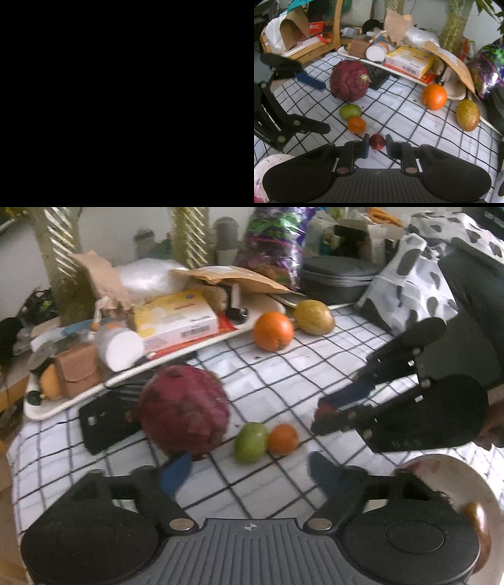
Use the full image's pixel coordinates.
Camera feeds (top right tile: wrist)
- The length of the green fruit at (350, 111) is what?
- 1.5 inches
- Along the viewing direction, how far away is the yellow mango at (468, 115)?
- 6.5 inches
